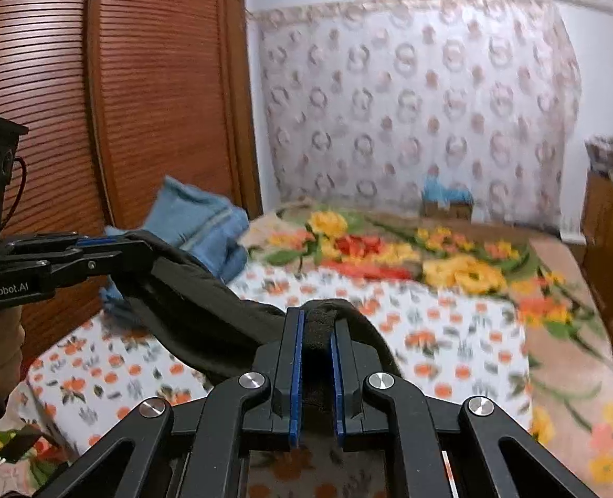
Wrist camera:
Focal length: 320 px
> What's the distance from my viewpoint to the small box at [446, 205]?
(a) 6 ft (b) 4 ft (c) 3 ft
a
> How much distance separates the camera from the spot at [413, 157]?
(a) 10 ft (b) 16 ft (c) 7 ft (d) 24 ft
c
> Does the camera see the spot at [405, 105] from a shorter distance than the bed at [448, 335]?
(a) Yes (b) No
b
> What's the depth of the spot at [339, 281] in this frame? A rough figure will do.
2 ft.
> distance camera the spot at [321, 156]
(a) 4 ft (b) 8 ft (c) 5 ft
b
